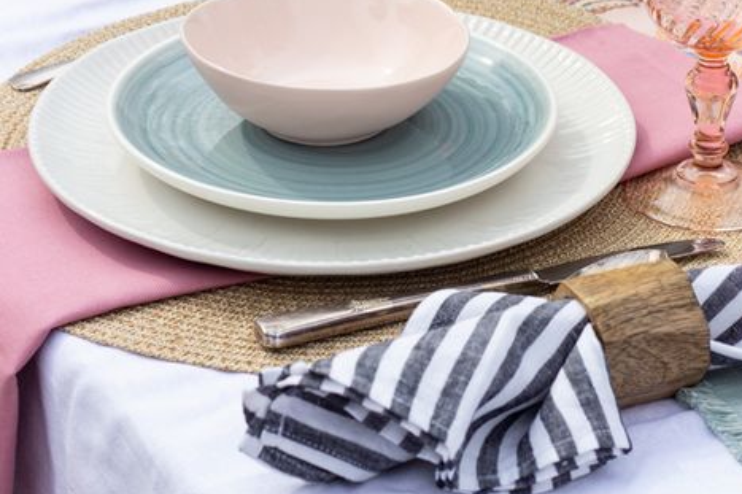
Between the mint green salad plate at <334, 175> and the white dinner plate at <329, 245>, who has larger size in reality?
The white dinner plate is the larger one.
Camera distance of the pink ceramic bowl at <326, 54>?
1.47 metres or so.
